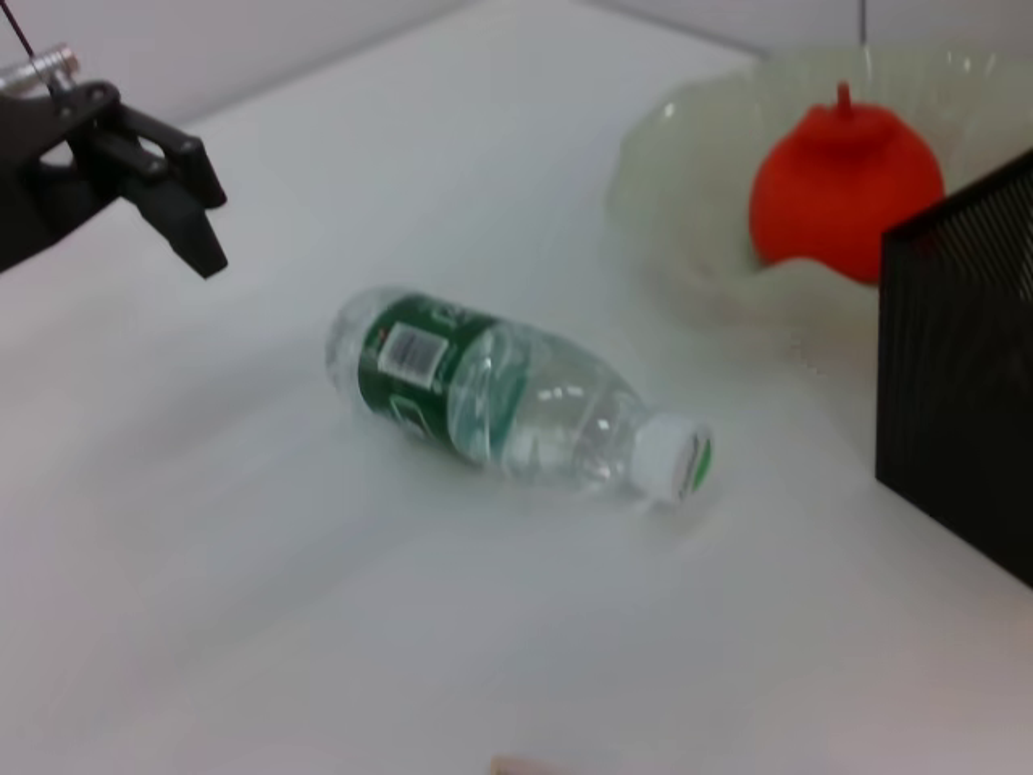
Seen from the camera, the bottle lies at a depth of 378 millimeters.
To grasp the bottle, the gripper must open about 62 millimeters.
